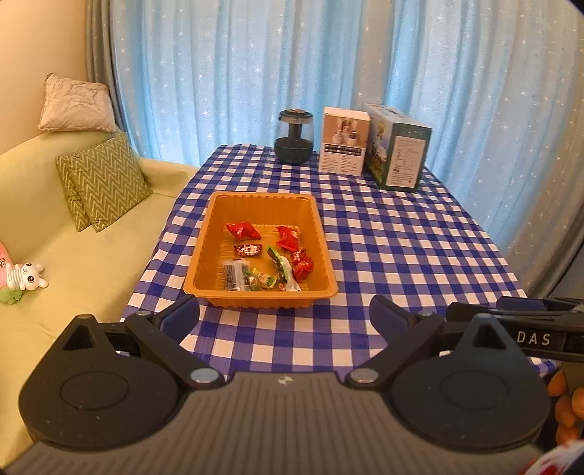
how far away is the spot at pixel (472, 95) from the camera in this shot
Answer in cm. 76.7cm
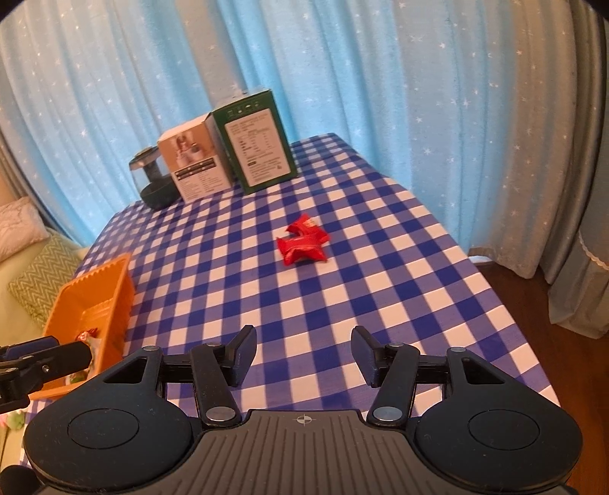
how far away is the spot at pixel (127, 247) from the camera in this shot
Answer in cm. 60.6cm
